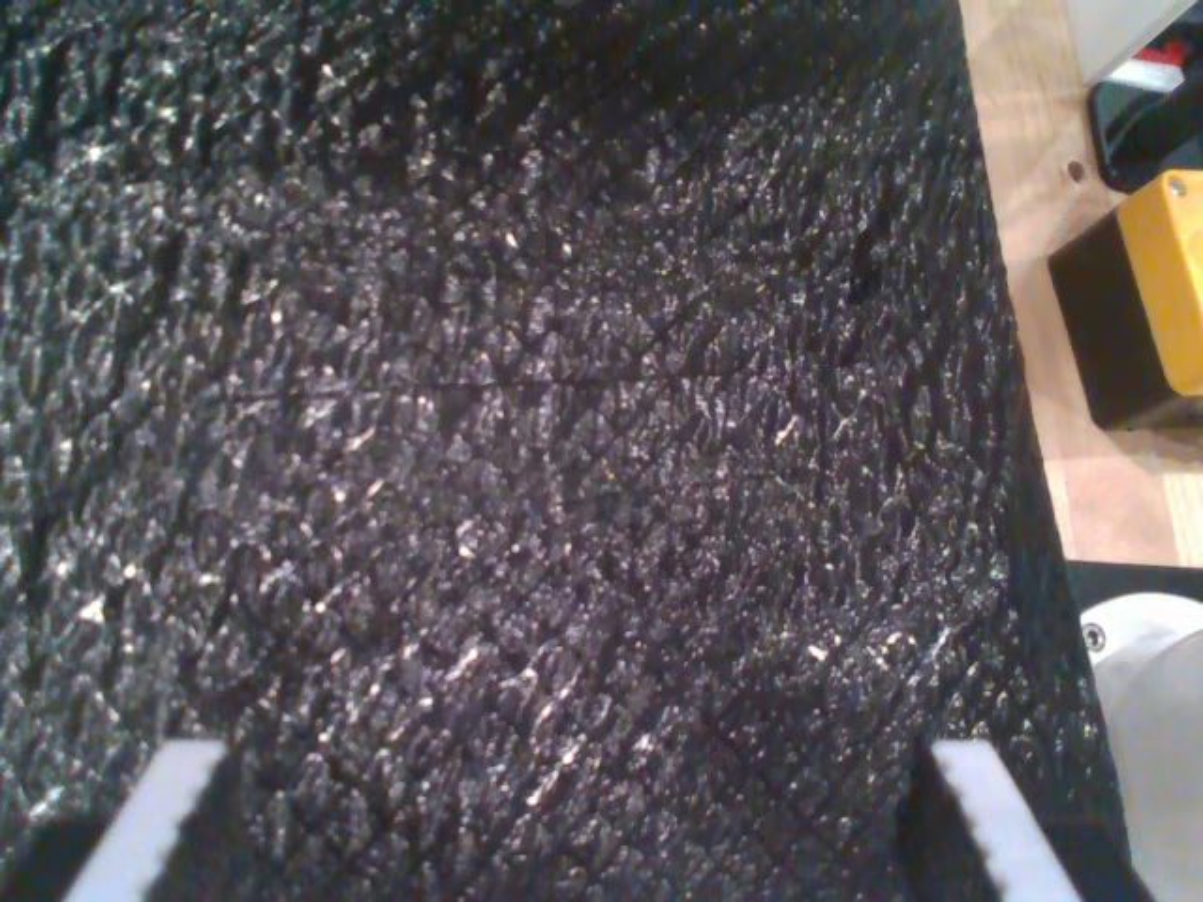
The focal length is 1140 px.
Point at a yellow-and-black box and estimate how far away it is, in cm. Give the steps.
Location: (1130, 273)
Opposite edges: (1125, 202), (1125, 427)
Apparent size = 427 - 202 = 225 px
Physical size ≈ 7.4 cm
Distance from the camera = focal length · physical size / apparent size = 1140 · 7.4 / 225 = 37.5 cm
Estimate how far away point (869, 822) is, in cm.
23.0
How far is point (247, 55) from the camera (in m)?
0.248
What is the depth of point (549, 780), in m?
0.212
